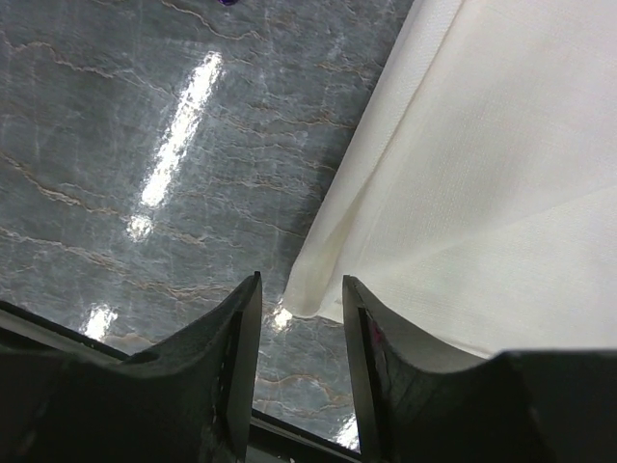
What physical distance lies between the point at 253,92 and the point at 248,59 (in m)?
0.013

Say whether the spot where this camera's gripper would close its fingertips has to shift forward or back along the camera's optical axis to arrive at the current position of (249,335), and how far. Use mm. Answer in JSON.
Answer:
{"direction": "back", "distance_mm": 38}

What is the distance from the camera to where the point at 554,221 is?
6.99 inches

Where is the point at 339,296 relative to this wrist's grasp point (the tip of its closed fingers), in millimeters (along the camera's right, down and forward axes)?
(18, 10, 33)

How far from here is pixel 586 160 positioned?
0.169 meters

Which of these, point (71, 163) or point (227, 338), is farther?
point (71, 163)

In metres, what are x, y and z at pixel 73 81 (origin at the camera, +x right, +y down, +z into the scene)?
(-0.097, -0.063, 0.155)

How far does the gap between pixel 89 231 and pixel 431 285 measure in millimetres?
166

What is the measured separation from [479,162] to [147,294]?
0.554 ft

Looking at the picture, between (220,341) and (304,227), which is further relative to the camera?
(304,227)

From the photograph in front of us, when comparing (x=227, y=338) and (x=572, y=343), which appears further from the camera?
(x=572, y=343)

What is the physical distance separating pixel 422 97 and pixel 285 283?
10.4 centimetres

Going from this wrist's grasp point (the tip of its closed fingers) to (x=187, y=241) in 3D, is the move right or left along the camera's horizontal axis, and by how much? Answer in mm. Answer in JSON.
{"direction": "left", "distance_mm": 54}

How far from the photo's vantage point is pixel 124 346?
19.4 centimetres

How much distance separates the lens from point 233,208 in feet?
0.567

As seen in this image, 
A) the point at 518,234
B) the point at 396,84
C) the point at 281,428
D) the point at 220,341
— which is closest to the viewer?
the point at 220,341

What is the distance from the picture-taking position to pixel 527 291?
188mm

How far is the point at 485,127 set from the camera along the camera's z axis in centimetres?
16.3

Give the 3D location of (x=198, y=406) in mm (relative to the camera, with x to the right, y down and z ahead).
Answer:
(-18, 28, 61)

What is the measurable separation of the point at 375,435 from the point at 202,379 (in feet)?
0.139

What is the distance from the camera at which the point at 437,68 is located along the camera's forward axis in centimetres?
15.6

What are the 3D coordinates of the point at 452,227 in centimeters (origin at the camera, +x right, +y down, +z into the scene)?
(6.9, -0.2, 17.8)

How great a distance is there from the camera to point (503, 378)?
0.035 metres

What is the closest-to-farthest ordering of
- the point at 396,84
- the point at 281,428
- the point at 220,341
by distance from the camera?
the point at 220,341, the point at 396,84, the point at 281,428

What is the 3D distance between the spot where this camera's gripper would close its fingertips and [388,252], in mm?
53

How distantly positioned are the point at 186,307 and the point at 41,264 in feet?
0.234

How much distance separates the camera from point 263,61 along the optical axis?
0.505 feet
